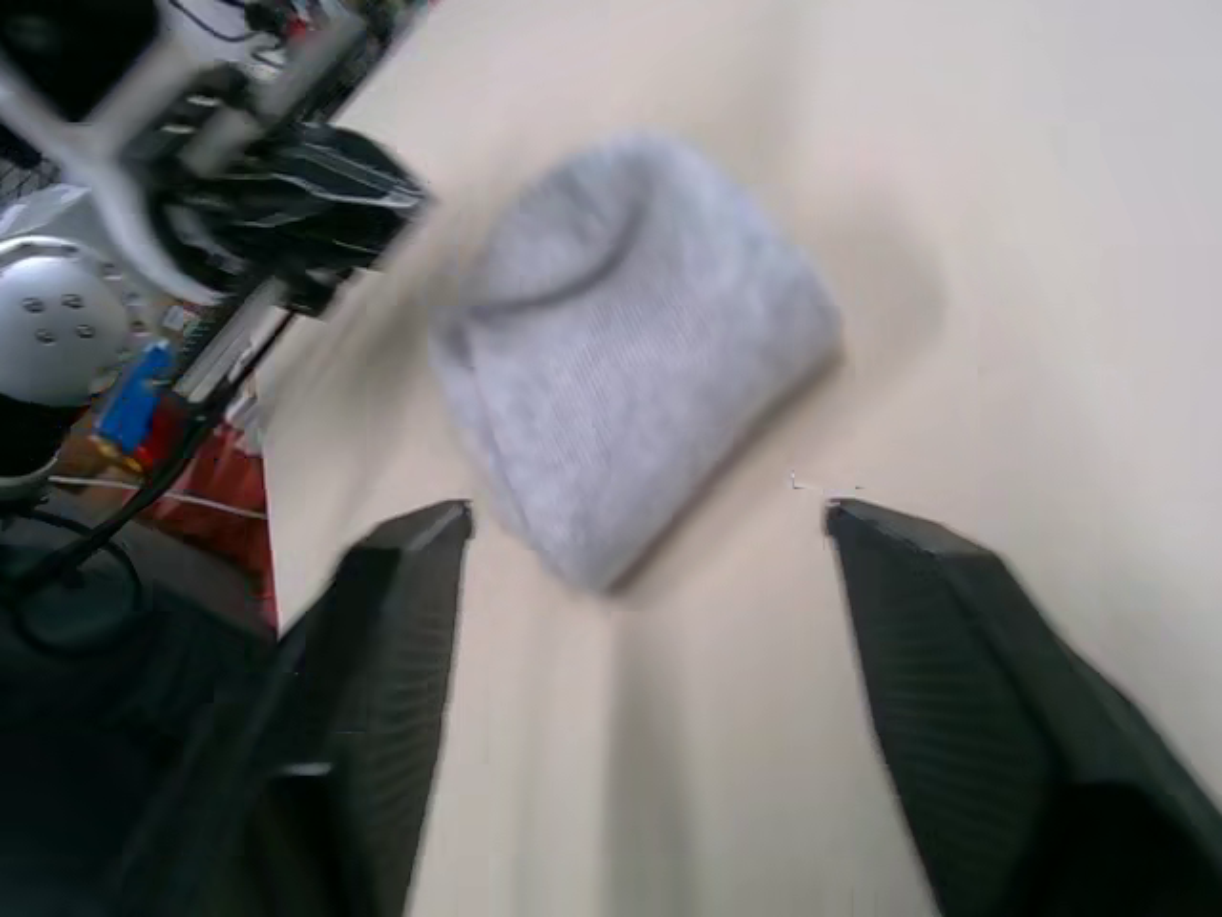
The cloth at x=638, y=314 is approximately 85 mm in width.
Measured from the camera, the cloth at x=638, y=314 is 168 mm away.
